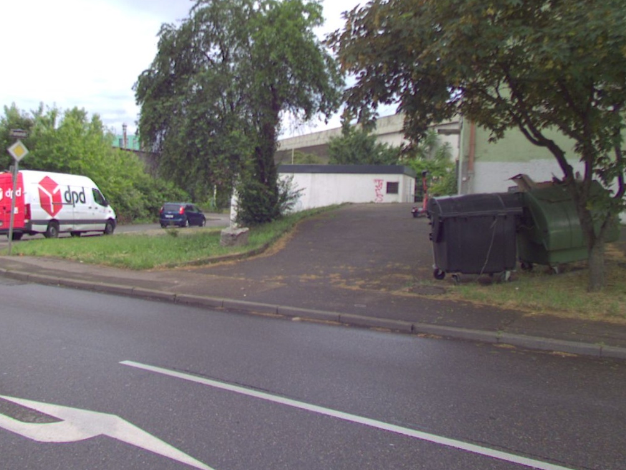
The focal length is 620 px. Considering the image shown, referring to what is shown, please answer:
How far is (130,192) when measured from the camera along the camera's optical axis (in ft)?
145

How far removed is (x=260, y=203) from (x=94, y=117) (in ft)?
171

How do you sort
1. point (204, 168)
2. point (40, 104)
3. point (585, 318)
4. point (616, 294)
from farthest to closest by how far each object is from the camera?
point (40, 104), point (204, 168), point (616, 294), point (585, 318)

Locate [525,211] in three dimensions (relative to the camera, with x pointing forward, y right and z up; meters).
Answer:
(10.40, 3.24, 0.38)

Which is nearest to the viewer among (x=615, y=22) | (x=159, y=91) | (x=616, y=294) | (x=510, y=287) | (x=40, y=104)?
(x=615, y=22)

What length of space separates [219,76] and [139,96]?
298cm

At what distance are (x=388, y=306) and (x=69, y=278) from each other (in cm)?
628

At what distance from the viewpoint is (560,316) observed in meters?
8.64

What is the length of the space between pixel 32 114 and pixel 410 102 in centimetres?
4102

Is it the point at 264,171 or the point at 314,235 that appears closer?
the point at 314,235

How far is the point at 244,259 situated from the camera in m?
13.4

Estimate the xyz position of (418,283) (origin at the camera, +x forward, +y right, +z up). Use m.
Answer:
(10.98, 1.70, -0.77)

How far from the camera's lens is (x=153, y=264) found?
12.8 meters

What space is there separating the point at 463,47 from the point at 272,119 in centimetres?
914

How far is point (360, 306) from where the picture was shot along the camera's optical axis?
363 inches

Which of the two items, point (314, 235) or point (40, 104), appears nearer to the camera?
point (314, 235)

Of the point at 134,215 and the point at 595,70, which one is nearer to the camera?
the point at 595,70

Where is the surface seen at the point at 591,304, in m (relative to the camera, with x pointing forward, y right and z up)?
(9.18, 3.66, -0.89)

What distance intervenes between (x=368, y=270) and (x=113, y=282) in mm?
4858

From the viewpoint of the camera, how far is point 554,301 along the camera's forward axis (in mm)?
9250

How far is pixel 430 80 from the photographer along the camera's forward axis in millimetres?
9971

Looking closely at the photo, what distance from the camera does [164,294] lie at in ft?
33.4

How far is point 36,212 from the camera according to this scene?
70.8ft
